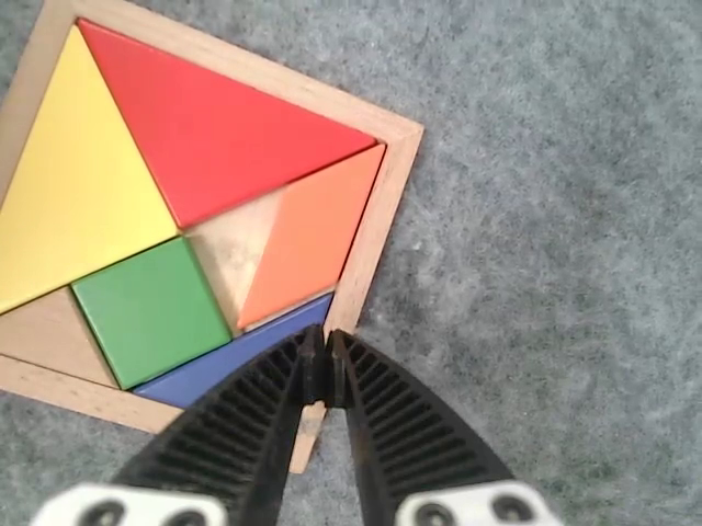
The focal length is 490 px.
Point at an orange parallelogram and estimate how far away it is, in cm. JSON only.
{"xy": [308, 242], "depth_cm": 15.9}
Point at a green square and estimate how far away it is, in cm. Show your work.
Location: (148, 312)
Endpoints: (97, 338), (208, 285)
Apparent size = sqrt((208 - 97)^2 + (338 - 285)^2) = 123 px
Physical size: about 3.5 cm
Distance = focal length * physical size / apparent size = 490 * 3.5 / 123 = 13.9 cm
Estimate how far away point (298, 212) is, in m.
0.159
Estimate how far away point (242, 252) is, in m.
0.160
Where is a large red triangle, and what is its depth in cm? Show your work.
Location: (210, 132)
Endpoints: (173, 217), (230, 79)
Apparent size = sqrt((230 - 173)^2 + (217 - 79)^2) = 149 px
Physical size: about 4.6 cm
Distance = focal length * physical size / apparent size = 490 * 4.6 / 149 = 15.1 cm
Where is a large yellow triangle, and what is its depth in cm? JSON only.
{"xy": [77, 186], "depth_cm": 14.7}
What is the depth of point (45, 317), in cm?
14.6
